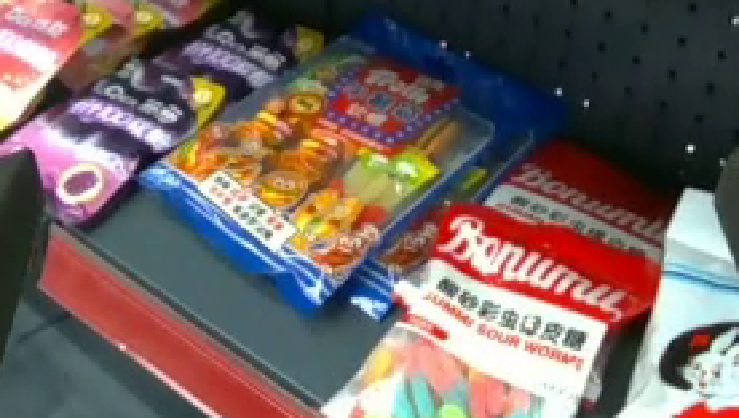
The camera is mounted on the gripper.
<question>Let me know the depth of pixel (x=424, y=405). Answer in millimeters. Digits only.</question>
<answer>462</answer>
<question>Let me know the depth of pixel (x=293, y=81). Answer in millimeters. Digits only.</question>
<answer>639</answer>
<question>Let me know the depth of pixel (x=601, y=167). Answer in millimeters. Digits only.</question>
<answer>615</answer>
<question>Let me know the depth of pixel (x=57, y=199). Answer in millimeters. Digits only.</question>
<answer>575</answer>
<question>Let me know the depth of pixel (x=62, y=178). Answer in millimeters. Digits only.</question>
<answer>587</answer>
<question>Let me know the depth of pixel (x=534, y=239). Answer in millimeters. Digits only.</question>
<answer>519</answer>
